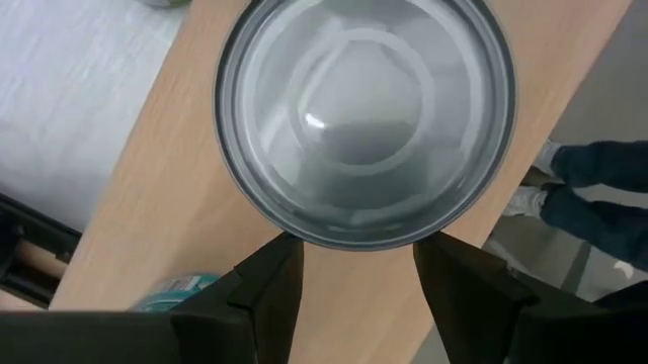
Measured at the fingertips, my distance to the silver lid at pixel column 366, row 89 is 49 mm.
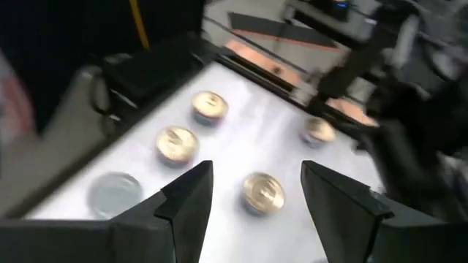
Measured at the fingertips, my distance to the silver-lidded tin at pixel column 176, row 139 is 432 mm.
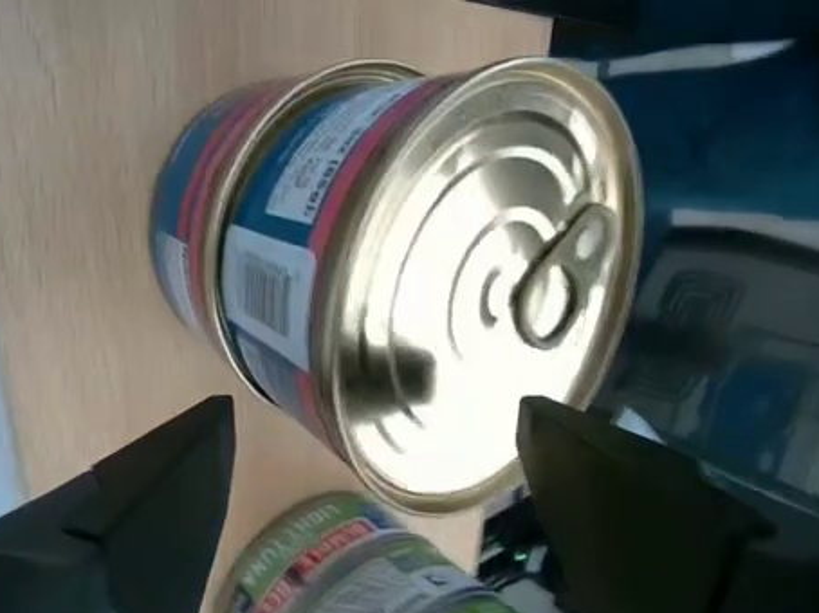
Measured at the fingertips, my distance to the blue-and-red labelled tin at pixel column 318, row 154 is 52 mm.
